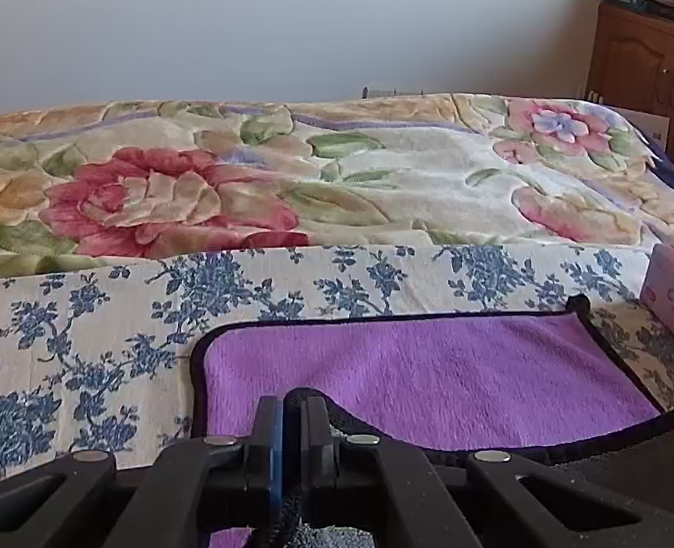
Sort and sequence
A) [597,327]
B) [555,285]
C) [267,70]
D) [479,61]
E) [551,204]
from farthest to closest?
[479,61] → [267,70] → [551,204] → [555,285] → [597,327]

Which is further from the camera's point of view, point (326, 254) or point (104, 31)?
point (104, 31)

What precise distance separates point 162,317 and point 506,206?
41.1cm

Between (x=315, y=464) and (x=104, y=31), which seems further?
(x=104, y=31)

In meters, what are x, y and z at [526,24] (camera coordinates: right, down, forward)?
(0.575, -0.739, 1.601)

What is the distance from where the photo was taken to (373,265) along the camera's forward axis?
0.466 m

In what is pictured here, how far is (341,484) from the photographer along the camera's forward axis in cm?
9.8

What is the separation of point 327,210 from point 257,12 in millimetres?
1045

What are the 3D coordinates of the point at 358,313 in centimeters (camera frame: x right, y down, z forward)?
(1.5, 2.7, 41.6)

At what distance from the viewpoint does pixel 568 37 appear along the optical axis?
1646mm

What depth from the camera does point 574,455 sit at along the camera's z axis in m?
0.218

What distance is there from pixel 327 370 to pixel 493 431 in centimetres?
10.3

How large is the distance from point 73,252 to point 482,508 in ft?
1.562

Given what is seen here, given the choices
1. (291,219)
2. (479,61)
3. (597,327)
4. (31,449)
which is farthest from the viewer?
(479,61)

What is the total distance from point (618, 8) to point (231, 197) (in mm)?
1524

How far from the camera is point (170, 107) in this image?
0.777m

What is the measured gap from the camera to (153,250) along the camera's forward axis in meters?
0.503

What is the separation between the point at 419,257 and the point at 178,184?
0.287 meters

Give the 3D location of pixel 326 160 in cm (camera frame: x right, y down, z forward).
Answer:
(-1.2, -13.8, 71.7)

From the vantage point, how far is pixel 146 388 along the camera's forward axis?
0.322 metres

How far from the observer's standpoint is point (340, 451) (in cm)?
10.8

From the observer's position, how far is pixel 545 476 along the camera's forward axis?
0.088 meters

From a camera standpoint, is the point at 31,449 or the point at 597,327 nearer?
the point at 31,449
